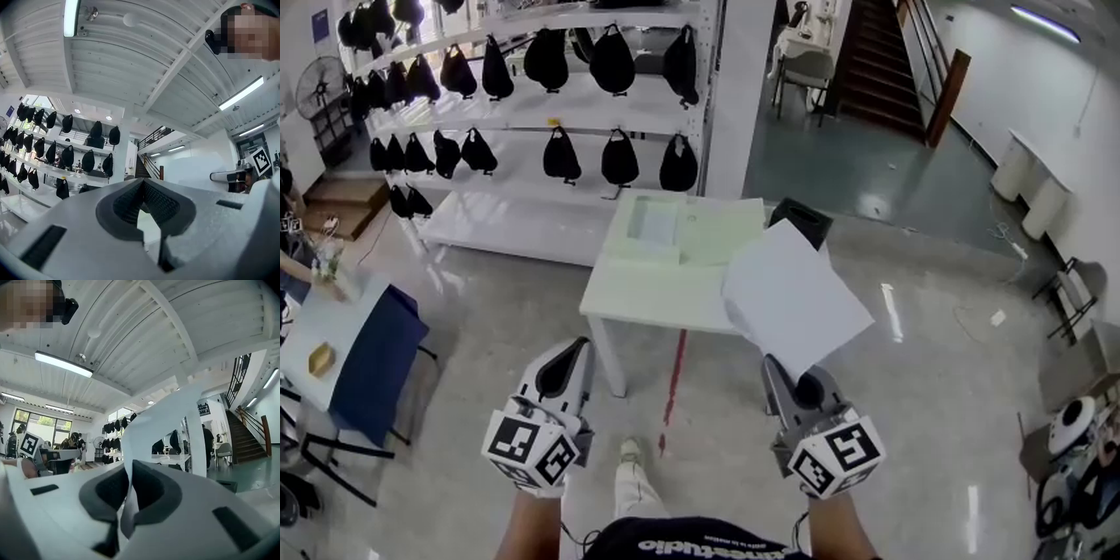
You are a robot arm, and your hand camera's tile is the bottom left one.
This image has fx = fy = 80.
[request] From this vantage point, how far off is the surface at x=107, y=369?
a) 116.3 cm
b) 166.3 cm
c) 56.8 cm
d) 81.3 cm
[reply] b)
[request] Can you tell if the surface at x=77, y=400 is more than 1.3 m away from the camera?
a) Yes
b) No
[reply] a)
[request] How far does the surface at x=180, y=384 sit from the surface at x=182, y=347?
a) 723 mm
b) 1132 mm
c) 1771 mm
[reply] a)
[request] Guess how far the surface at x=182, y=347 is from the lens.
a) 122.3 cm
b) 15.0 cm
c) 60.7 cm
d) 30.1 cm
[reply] a)
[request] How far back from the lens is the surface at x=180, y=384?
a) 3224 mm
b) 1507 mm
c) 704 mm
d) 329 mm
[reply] b)
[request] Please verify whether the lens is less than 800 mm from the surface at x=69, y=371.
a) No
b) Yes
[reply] a)
